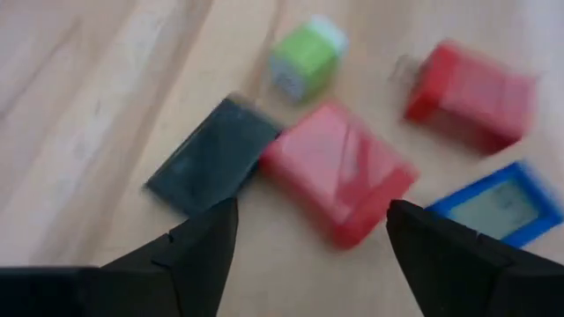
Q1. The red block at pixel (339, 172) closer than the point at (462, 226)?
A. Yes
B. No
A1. B

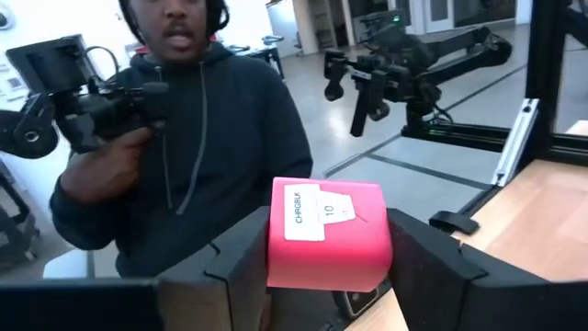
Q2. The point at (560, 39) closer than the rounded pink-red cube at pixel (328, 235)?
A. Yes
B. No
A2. B

